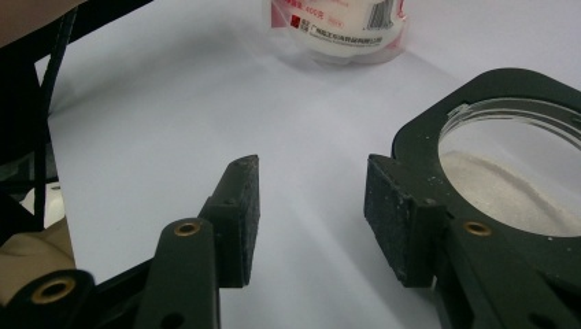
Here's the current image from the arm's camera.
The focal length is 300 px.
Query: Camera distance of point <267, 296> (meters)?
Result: about 0.173 metres
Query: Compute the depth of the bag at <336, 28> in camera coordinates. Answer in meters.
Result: about 0.220 metres
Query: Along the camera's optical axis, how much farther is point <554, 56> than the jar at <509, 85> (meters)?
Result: about 0.105 metres
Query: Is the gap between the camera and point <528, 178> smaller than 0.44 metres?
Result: yes
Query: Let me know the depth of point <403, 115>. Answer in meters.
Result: about 0.223 metres
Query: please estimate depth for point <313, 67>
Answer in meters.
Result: about 0.274 metres
